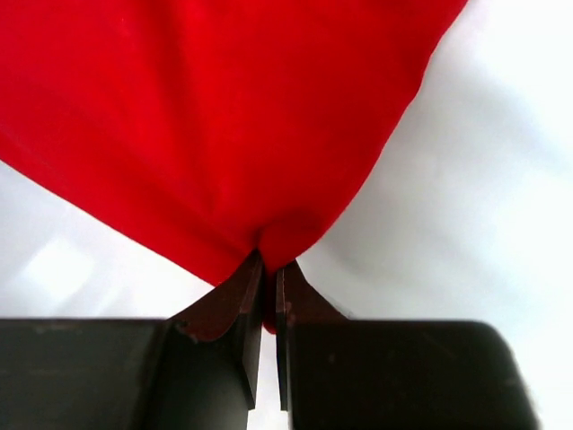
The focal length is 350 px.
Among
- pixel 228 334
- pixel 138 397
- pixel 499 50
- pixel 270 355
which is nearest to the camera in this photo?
pixel 138 397

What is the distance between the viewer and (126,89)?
0.168 metres

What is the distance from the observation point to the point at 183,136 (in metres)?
0.162

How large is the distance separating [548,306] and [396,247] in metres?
0.085

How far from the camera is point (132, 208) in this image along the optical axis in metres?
0.178

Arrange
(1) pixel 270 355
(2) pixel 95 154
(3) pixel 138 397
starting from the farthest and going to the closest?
(1) pixel 270 355 → (2) pixel 95 154 → (3) pixel 138 397

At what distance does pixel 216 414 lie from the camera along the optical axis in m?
0.064

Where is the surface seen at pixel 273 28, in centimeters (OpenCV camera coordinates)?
(-0.5, -7.4, 14.0)

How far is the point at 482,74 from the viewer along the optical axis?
13.7cm

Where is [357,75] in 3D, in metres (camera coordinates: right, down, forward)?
(0.029, -0.056, 0.142)

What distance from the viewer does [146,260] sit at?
300 millimetres

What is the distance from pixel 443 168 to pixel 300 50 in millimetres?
84

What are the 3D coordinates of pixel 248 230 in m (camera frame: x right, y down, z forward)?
(-0.017, 0.007, 0.156)

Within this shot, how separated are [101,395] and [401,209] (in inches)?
6.83

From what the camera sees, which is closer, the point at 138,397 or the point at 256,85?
the point at 138,397

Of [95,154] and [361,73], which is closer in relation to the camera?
[361,73]

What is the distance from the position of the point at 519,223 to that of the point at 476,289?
0.048 meters

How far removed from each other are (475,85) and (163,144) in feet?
0.450

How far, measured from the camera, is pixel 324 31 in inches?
5.41

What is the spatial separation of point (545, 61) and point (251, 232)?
0.131m

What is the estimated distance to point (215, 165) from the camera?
160 millimetres

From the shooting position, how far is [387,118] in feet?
0.492

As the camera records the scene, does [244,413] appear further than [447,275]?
No
